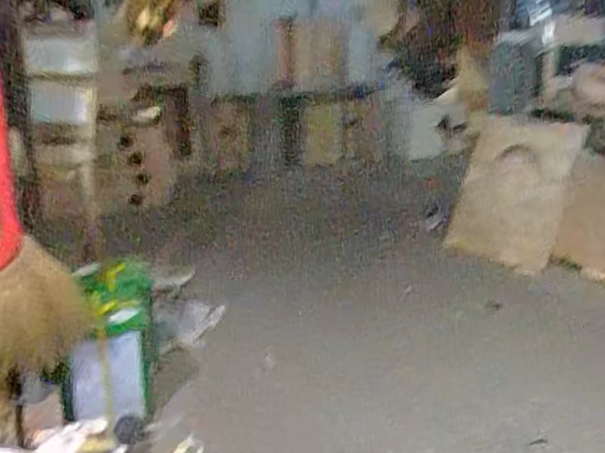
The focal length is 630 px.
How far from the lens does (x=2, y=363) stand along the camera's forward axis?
162.1 cm

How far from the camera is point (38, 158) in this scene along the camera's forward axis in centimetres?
231.4

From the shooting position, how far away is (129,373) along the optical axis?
1.846 m

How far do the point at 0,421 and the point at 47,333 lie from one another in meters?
0.238

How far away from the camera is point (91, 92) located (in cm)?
223.8

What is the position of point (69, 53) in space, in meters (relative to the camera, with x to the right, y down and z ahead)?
(-0.800, -0.597, 2.194)

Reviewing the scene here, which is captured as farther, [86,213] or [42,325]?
[86,213]

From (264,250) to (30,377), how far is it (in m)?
1.364

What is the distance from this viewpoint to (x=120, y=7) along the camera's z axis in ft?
5.809

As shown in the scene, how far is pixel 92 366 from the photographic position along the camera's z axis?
177.7 cm

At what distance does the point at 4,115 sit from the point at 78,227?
110.0 cm

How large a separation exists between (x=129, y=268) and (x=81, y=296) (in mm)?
511

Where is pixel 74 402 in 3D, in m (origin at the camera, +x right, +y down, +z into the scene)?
(-0.619, 0.481, 1.752)

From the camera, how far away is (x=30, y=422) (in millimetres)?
1692

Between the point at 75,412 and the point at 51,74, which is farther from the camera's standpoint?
the point at 51,74

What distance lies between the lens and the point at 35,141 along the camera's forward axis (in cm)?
231.9

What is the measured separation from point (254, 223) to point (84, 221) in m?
0.696

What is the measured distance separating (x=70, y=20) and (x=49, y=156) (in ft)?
1.787

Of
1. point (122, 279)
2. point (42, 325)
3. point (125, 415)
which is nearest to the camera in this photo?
point (42, 325)

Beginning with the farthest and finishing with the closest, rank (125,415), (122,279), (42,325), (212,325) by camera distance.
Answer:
(212,325) → (122,279) → (125,415) → (42,325)

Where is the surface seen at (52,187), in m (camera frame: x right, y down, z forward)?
(-0.931, -0.148, 2.384)

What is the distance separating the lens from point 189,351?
2.449 meters

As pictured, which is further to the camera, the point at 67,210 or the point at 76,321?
the point at 67,210
